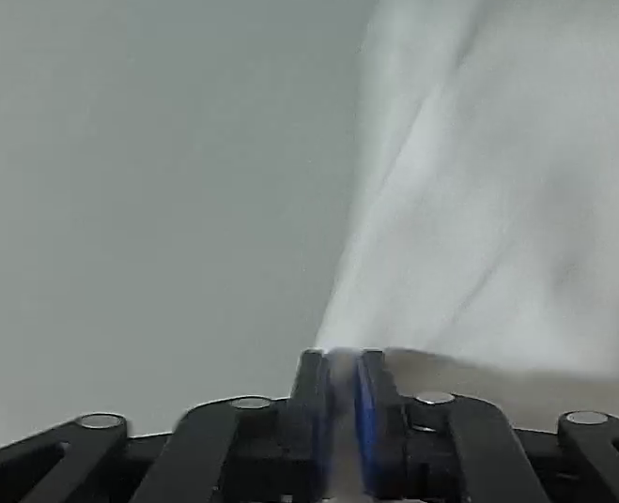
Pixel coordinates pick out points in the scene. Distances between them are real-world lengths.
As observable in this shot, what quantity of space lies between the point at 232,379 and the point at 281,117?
0.12 meters

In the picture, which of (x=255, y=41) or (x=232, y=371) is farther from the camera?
(x=255, y=41)

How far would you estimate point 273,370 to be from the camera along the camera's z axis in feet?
0.70

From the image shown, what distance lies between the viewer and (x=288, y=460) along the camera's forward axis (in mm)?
96

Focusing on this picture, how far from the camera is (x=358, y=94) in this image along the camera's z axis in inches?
11.27

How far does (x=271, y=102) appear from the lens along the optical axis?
291mm

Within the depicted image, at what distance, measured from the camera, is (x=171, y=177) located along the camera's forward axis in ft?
0.89

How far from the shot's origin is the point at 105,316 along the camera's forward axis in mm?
235

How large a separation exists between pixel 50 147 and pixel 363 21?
15.5cm

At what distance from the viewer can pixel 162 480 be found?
0.08m

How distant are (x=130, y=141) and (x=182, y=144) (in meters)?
0.03

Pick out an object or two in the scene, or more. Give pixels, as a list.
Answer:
- white garment [601, 144]

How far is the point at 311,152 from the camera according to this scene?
269 mm

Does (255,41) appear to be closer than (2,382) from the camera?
No

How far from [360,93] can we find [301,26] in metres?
0.06

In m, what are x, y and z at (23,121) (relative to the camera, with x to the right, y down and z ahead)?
(-0.135, -0.059, 0.310)

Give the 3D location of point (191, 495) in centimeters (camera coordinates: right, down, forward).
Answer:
(-1.4, 2.9, 7.9)
